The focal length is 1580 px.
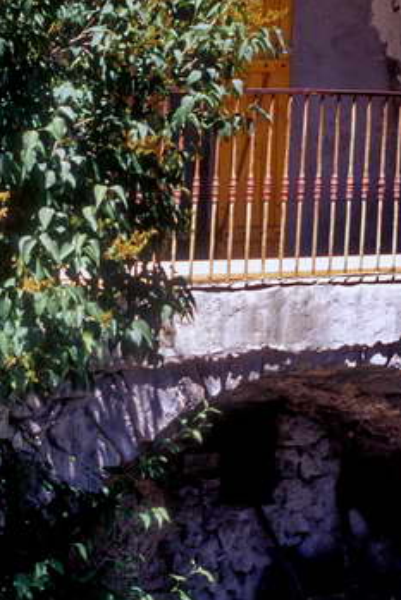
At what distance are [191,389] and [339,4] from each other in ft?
14.5

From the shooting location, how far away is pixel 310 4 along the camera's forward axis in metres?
11.0

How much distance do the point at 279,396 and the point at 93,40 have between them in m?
3.94

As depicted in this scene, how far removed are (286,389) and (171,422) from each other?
4.68 ft

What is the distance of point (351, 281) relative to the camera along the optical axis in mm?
8134

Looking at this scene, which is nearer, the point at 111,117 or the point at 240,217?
the point at 111,117

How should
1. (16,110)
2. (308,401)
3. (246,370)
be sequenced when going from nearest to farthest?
(16,110), (246,370), (308,401)

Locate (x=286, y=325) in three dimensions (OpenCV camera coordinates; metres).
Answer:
(0.43, 0.13, 7.93)

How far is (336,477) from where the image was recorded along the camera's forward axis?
10.3 metres

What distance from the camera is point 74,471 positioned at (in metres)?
7.38

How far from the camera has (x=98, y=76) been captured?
635 cm

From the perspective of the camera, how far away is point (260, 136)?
35.2 ft

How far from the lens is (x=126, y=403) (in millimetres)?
7479

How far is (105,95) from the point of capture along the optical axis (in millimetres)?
6383

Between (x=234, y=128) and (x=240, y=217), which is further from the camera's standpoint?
(x=240, y=217)

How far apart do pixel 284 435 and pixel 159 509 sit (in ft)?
10.8

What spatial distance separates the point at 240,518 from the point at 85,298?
401 cm

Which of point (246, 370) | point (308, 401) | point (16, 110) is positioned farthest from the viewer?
point (308, 401)

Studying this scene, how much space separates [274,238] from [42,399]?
3567 millimetres

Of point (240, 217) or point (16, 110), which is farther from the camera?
point (240, 217)

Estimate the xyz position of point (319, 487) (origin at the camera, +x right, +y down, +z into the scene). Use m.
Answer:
(0.77, 1.22, 10.23)

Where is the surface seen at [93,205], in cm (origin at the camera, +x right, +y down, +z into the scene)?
(-42, -38, 626)

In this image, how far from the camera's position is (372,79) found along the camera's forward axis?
11.3 metres
